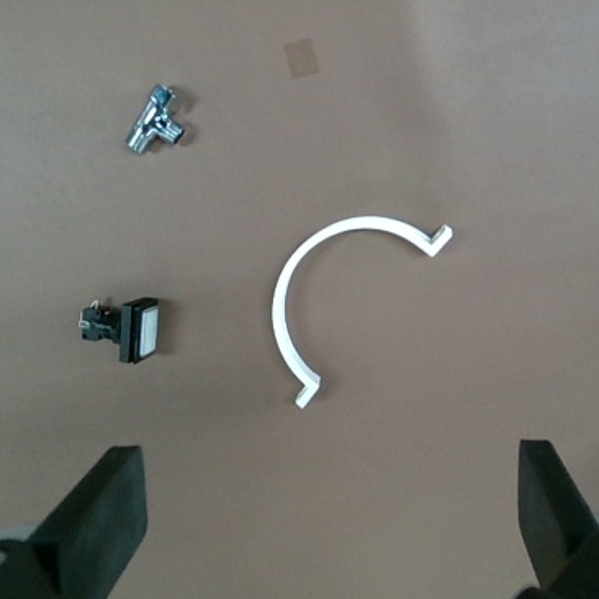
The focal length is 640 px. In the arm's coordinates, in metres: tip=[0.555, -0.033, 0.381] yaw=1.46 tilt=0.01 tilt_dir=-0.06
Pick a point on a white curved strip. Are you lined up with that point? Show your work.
White curved strip: pixel (283, 295)
Where the gripper would land: (363, 243)
Error right in the picture ≈ -0.069 m
Error up in the picture ≈ -0.042 m
Picture right, in the arm's axes = (cos(yaw), sin(yaw)) = (cos(1.46), sin(1.46)) = (0.111, 0.994)
Picture up, in the arm's axes = (-sin(yaw), cos(yaw)) = (-0.994, 0.111)
Move = error right × picture right + error up × picture up = -0.069 × (0.111, 0.994) + (-0.042) × (-0.994, 0.111) = (0.034, -0.073) m
New position = tip + move = (0.555, -0.033) + (0.034, -0.073) = (0.589, -0.106) m
Length of the move = √(0.034² + (-0.073)²) = 0.081 m
Lined up (within 0.02 m)? 0.081 ≥ 0.02, so no
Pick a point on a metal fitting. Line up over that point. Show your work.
Metal fitting: pixel (153, 118)
Where the gripper would land: (363, 243)
Error right in the picture ≈ -0.173 m
Error up in the picture ≈ 0.111 m
Picture right, in the arm's axes = (cos(yaw), sin(yaw)) = (cos(1.46), sin(1.46)) = (0.111, 0.994)
Picture up, in the arm's axes = (-sin(yaw), cos(yaw)) = (-0.994, 0.111)
Move = error right × picture right + error up × picture up = -0.173 × (0.111, 0.994) + 0.111 × (-0.994, 0.111) = (-0.130, -0.160) m
New position = tip + move = (0.555, -0.033) + (-0.130, -0.160) = (0.425, -0.193) m
Length of the move = √((-0.130)² + (-0.160)²) = 0.206 m
Lined up before the move (within 0.02 m)? 0.206 ≥ 0.02, so no
